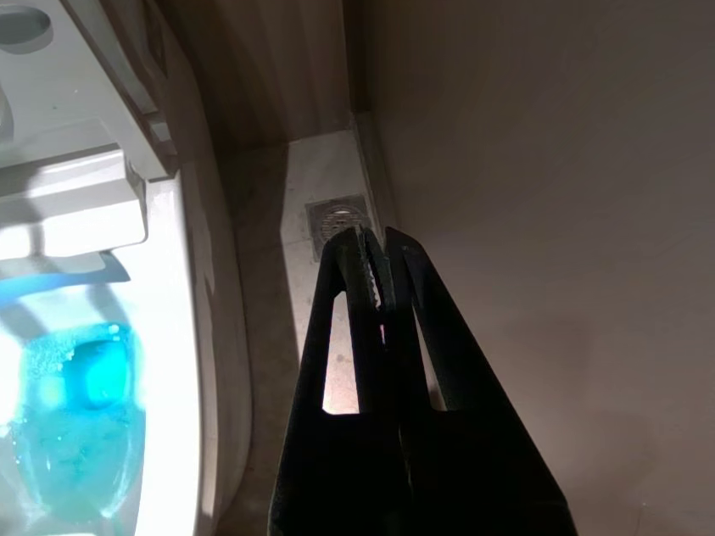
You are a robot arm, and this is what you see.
I'd like the distance from the camera to the toilet bowl near (172, 343). Answer in mm.
=> Along the camera's viewing axis, the toilet bowl near (172, 343) is 441 mm out.
Looking from the camera, how much further away is the point at (293, 177) than the point at (28, 367)? Answer in mm.
=> Taking the point at (28, 367) as the reference, the point at (293, 177) is farther away by 343 mm.
Tell me the distance from the viewpoint to the point at (177, 185). Answer in mm.
=> The distance from the camera to the point at (177, 185) is 486 mm.
